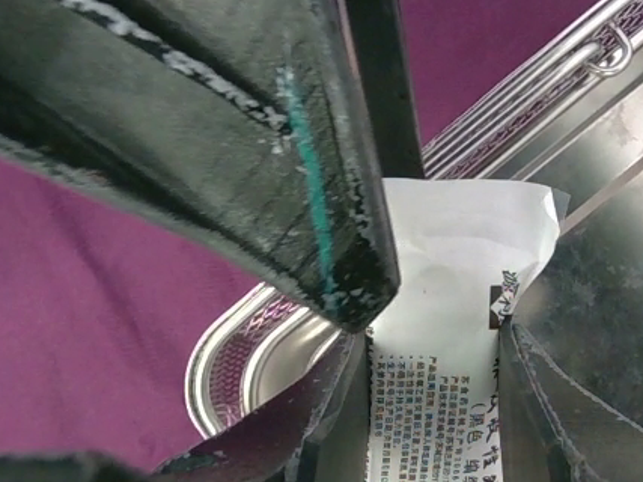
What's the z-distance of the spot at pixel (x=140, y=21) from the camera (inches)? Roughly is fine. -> 3
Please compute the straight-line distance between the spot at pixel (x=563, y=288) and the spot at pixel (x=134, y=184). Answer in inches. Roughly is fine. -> 8
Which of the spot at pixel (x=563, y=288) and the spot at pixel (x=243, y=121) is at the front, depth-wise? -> spot at pixel (x=243, y=121)
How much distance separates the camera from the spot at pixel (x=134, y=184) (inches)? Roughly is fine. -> 4
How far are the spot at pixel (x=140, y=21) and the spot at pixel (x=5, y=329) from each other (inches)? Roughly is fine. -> 11
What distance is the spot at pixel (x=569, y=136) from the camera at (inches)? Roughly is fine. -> 10
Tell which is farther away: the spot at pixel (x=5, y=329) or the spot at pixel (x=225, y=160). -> spot at pixel (x=5, y=329)
